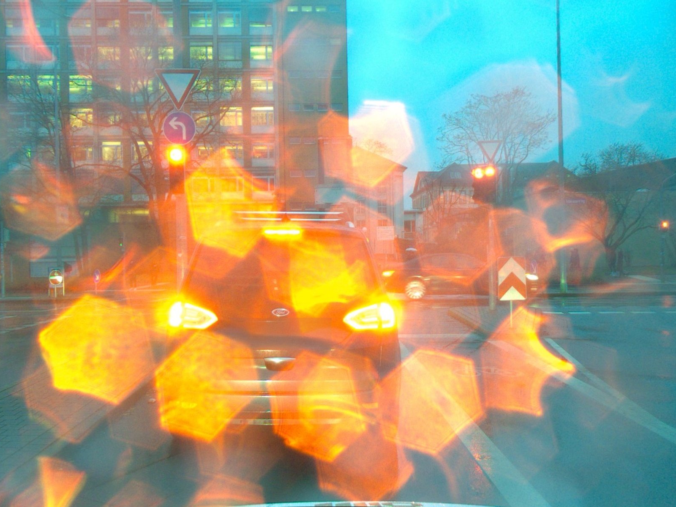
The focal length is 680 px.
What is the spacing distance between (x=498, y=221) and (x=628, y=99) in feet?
9.66

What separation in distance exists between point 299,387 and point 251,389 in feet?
1.07

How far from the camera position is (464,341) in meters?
12.6

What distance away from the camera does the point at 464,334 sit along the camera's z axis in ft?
41.3

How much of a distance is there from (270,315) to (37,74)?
8.87 metres

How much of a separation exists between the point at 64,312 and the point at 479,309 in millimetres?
21271

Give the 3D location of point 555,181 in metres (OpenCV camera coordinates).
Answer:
(4.85, -1.52, 15.25)

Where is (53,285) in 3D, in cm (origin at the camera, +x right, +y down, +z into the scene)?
(-1177, 128, 2813)

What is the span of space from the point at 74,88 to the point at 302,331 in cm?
905

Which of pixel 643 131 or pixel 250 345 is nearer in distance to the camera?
pixel 250 345

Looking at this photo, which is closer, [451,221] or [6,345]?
[451,221]

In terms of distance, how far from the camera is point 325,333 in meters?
4.63

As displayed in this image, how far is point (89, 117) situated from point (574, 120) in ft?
32.9

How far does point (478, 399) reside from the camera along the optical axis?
40.5 ft

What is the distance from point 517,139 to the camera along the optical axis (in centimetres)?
1539

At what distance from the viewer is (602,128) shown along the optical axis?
12.0 meters

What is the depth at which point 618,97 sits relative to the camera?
11.8 metres

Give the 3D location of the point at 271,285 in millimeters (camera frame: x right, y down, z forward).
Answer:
(-464, 211, 4711)

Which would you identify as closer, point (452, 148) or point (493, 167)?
point (493, 167)

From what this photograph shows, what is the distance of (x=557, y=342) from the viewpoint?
12171mm

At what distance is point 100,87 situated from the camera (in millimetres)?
12018

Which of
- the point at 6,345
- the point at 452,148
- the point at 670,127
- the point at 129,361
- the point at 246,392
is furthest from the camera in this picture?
the point at 6,345

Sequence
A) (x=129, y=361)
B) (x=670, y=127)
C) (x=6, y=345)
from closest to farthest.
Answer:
1. (x=129, y=361)
2. (x=670, y=127)
3. (x=6, y=345)
